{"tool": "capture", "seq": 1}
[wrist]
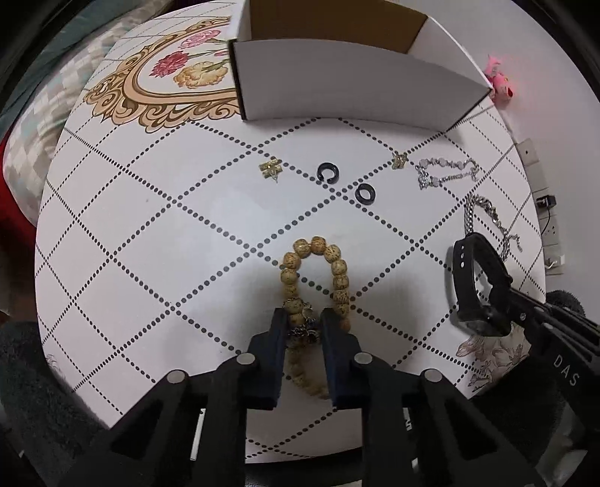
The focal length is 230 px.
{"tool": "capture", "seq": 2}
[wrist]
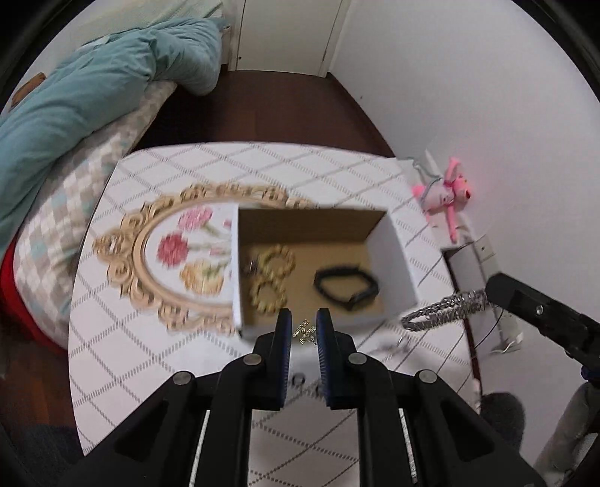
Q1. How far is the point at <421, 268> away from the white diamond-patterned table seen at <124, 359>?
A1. 42.1 centimeters

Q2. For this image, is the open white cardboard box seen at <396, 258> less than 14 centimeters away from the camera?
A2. no

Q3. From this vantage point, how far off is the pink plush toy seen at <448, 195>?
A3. 70.7 centimeters

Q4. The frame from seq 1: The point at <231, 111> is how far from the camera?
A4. 14.2 centimeters

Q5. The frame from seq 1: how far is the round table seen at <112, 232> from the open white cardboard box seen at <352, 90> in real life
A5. 19.3 centimeters

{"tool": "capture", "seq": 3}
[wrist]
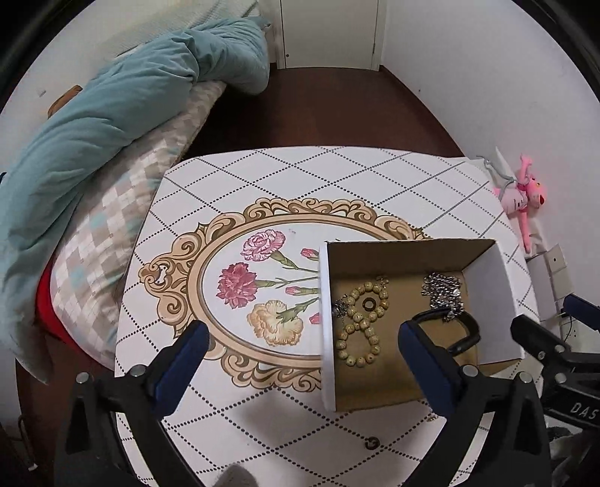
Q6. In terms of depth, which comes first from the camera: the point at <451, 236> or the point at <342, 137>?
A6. the point at <451, 236>

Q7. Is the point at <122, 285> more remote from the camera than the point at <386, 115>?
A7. no

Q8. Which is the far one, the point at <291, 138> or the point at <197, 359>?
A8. the point at <291, 138>

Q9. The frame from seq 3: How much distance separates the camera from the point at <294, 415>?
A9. 17.1 centimeters

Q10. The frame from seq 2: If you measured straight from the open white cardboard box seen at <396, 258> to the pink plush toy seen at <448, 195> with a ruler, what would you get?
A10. 67.0 centimeters

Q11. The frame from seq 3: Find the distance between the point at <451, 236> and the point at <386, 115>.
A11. 125.3 centimeters

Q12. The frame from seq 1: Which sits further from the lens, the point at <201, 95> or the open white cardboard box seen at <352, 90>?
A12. the point at <201, 95>

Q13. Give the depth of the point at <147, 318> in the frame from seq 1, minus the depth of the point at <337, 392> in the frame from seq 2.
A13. 5.2 centimeters

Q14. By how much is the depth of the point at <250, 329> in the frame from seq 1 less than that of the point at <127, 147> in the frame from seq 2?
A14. 21.8 centimeters

